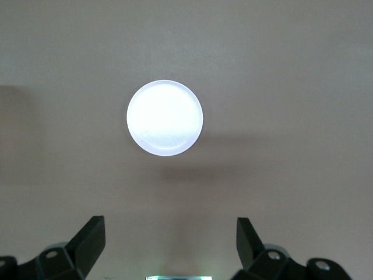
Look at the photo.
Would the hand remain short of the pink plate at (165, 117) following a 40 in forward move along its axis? No
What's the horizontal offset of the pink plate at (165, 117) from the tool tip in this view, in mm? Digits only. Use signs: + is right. -42
